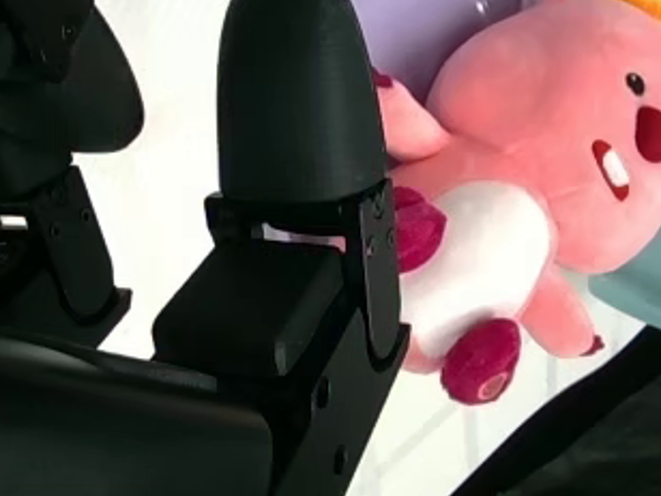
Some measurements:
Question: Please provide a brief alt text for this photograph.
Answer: A plush toy lies on a white surface beside black robotic gripper parts.

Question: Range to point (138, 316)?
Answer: Roughly 32.2 centimetres.

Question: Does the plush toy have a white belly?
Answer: Yes, it does.

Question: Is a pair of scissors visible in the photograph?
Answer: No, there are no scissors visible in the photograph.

